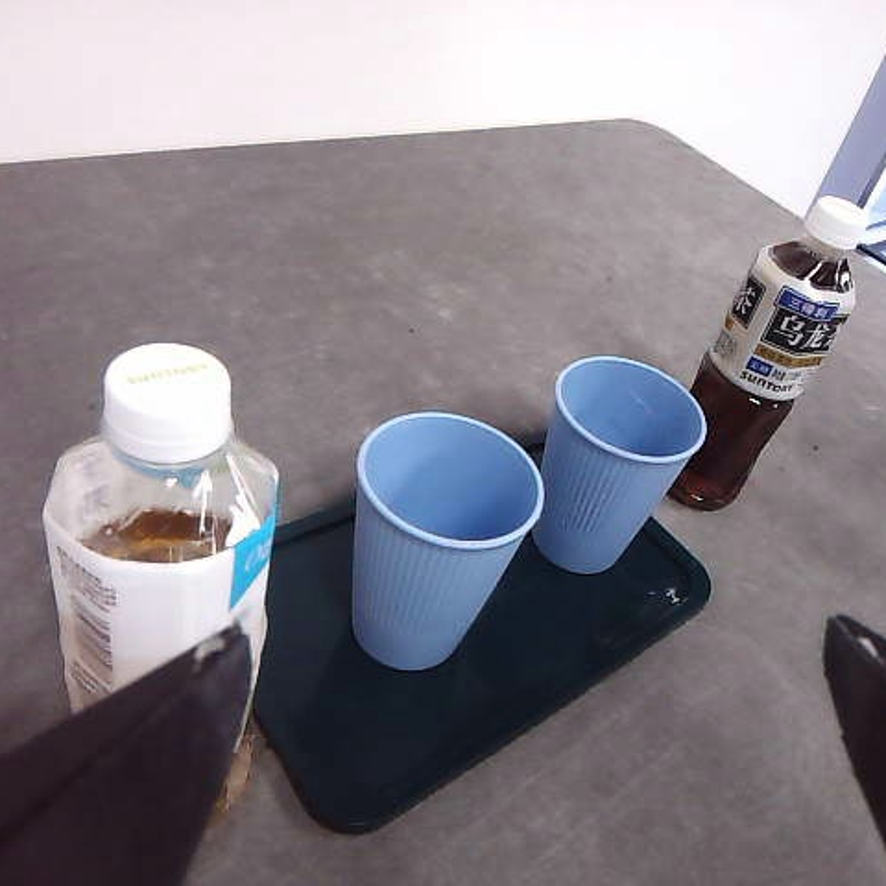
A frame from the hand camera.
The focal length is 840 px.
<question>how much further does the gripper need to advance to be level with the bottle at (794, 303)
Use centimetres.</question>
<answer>36 cm.</answer>
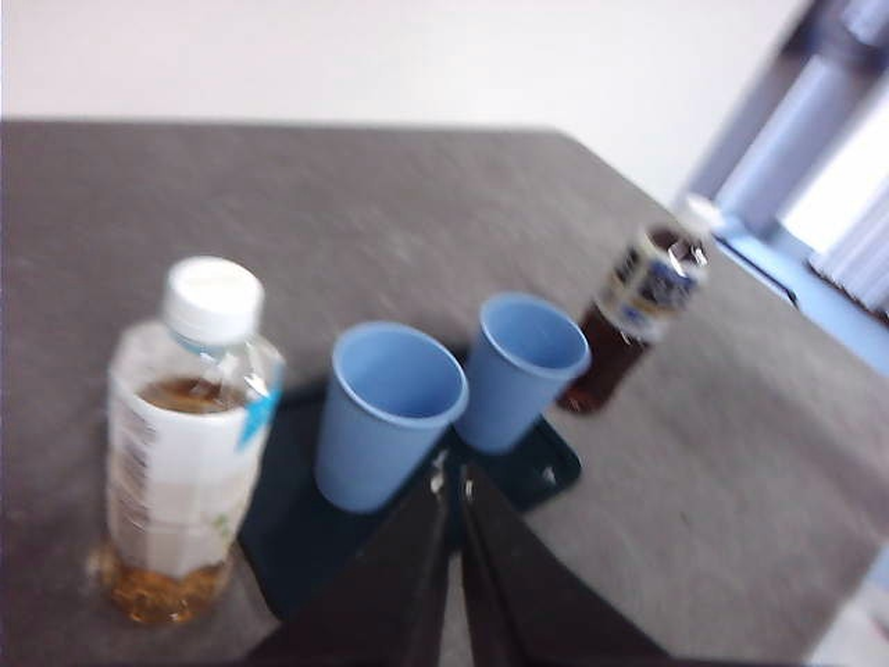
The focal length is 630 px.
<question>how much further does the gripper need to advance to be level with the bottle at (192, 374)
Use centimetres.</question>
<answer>11 cm.</answer>
